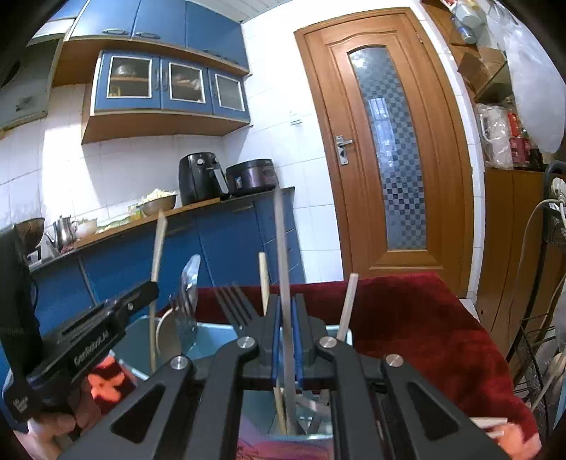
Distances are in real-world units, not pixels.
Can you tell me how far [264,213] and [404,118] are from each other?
972 millimetres

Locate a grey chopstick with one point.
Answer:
(281,247)

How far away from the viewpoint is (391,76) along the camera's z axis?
0.847 metres

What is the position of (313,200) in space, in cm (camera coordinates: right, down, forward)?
(19.4, -29.2, 136.0)

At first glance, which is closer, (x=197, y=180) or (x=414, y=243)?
(x=197, y=180)

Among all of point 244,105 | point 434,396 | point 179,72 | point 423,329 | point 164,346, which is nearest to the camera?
point 434,396

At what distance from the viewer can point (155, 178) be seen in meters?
1.080

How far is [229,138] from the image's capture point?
4.931ft

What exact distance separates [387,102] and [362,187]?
0.550 metres

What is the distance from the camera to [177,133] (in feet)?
3.798

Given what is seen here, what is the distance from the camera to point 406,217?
1103mm

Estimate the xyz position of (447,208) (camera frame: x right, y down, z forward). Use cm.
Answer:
(91.4, -20.9, 94.6)

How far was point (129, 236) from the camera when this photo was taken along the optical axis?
554 millimetres

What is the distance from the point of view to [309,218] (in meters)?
1.416

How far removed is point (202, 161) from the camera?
100.3cm

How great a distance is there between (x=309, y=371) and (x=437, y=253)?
1.323 metres

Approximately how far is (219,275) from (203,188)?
17.97 inches

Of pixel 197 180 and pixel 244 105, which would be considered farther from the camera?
pixel 244 105
